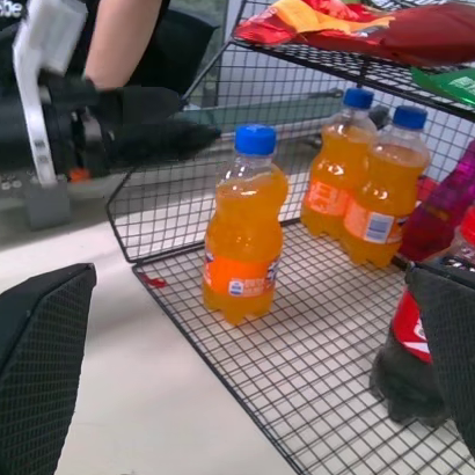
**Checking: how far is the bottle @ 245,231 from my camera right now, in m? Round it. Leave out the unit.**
0.35

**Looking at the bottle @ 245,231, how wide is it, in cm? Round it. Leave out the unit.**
6

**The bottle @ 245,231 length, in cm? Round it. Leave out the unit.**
16

